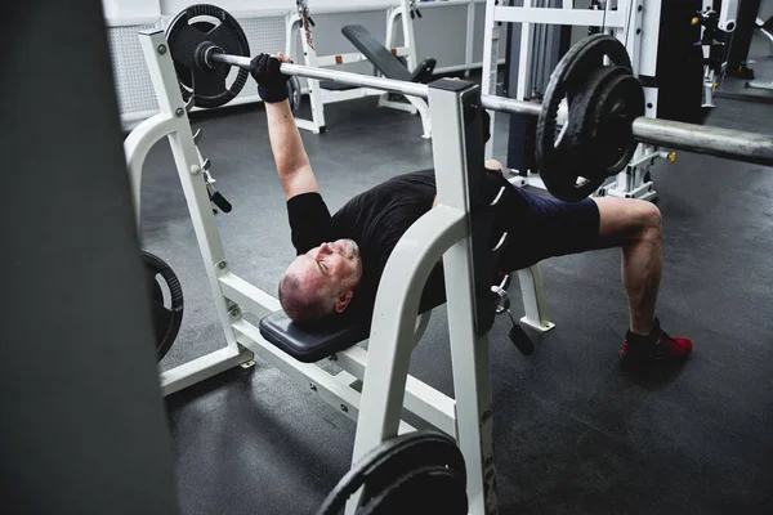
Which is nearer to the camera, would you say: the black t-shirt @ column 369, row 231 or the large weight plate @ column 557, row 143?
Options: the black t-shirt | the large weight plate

the large weight plate

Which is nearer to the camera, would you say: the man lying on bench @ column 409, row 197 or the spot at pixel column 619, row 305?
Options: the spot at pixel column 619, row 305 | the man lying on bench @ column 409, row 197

the man lying on bench @ column 409, row 197

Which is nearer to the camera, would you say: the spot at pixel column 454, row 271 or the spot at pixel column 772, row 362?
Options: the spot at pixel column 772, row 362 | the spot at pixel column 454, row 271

the spot at pixel column 454, row 271

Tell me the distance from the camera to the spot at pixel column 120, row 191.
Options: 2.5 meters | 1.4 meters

1.4 meters

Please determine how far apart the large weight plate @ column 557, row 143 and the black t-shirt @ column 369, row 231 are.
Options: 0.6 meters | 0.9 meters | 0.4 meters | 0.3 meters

0.9 meters

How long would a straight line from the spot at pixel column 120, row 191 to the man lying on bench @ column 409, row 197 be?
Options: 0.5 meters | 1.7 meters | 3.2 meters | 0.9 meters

1.7 meters

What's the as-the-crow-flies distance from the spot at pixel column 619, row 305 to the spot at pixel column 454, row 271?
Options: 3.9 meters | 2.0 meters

2.0 meters

